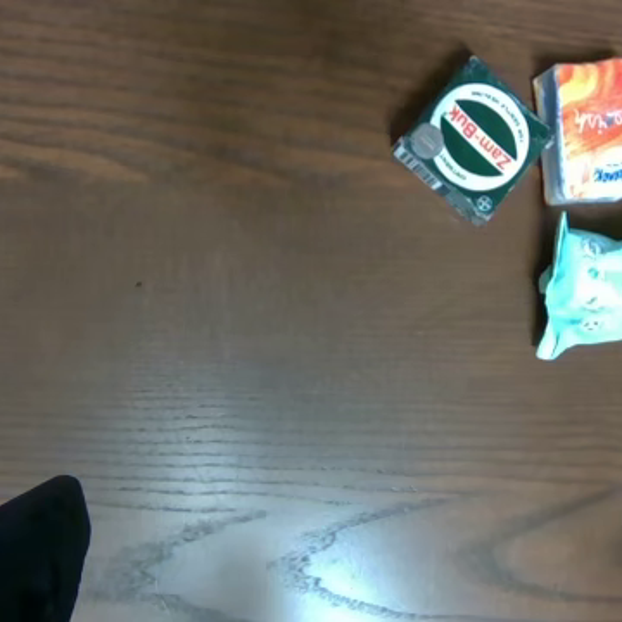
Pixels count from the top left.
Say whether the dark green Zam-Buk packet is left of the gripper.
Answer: No.
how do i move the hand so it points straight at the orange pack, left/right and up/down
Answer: Right by 131 millimetres, then up by 11 millimetres.
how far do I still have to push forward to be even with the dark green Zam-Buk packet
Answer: 237 millimetres.
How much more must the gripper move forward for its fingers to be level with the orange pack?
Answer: 234 millimetres.
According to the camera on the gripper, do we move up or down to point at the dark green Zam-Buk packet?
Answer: Up.
